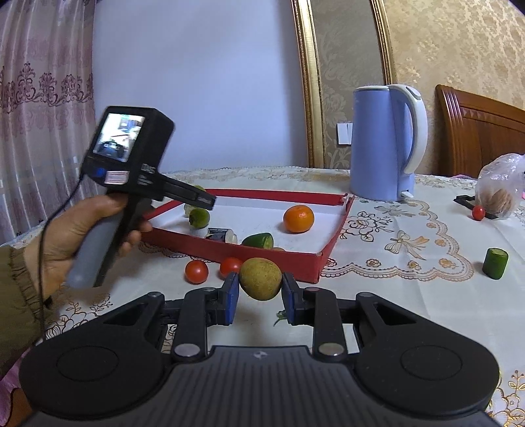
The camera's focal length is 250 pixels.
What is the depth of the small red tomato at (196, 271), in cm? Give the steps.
Real span: about 2.7 cm
Edges: (196, 259), (196, 284)
Span in the image = 284 - 259 = 25 px
Depth = focal length * real span / span in the image = 250 * 2.7 / 25 = 27.0 cm
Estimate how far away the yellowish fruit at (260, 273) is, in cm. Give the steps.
Real span: about 2.3 cm
Edges: (257, 300), (262, 258)
Span in the image = sqrt((262 - 257)^2 + (300 - 258)^2) = 42 px
Depth = focal length * real span / span in the image = 250 * 2.3 / 42 = 13.7 cm
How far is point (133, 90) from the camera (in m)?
1.10
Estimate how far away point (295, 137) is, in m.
1.07
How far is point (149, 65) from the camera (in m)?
1.03
